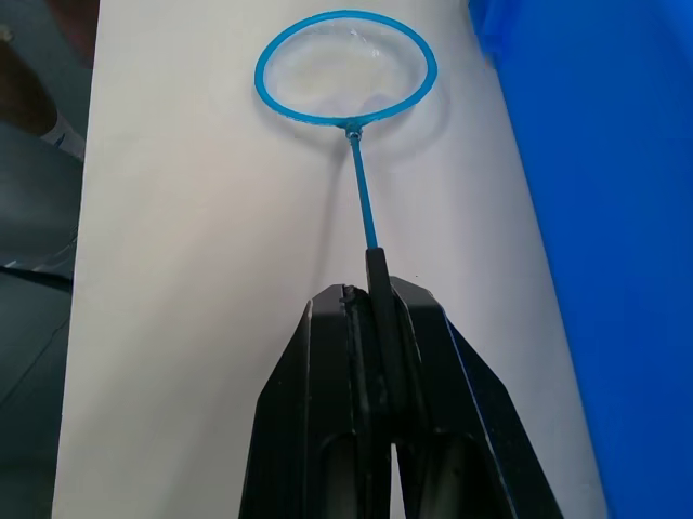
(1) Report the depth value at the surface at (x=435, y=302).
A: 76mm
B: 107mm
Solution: A
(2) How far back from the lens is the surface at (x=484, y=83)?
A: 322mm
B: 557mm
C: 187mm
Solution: C
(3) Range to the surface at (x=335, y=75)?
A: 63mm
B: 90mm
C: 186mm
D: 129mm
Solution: C
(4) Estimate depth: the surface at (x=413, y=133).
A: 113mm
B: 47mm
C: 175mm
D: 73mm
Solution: C
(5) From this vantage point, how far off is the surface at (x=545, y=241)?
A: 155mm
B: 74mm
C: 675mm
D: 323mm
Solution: A
